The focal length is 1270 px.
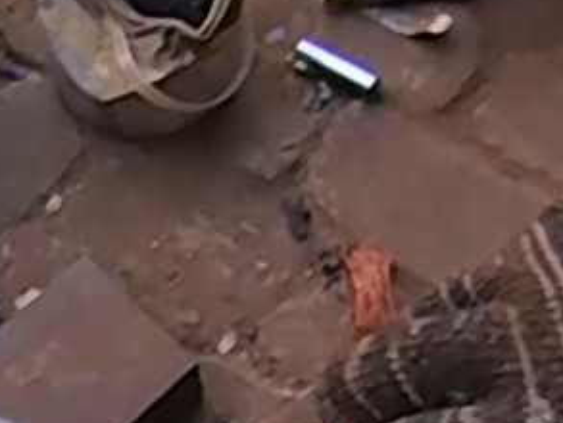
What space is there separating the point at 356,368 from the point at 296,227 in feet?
2.293

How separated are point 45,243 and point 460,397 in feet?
2.387

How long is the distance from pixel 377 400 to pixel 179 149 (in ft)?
2.433

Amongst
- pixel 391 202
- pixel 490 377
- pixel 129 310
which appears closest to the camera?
pixel 490 377

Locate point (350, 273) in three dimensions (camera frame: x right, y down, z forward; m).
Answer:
(0.049, 0.044, 0.904)

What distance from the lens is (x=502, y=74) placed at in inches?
38.37

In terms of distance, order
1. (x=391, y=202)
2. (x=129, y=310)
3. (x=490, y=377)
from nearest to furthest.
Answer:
(x=490, y=377)
(x=129, y=310)
(x=391, y=202)

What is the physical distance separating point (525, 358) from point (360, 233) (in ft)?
2.343

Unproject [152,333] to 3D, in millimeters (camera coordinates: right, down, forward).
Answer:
(-86, 82, 849)

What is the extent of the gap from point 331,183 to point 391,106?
7.7cm

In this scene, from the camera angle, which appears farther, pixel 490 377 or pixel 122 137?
pixel 122 137

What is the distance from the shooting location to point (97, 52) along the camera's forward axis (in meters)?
0.924

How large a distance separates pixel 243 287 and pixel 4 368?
0.614ft

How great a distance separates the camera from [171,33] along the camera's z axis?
88.5cm

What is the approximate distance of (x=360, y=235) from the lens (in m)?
0.948

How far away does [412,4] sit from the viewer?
1.003 m

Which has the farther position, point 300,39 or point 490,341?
point 300,39

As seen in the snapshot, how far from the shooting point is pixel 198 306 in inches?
36.19

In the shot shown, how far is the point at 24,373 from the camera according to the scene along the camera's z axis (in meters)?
0.833

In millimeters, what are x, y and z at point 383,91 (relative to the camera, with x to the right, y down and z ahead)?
(77, -92, 983)

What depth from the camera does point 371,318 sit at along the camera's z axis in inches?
34.74

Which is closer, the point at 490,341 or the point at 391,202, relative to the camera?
the point at 490,341

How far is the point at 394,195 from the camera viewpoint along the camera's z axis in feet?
3.107
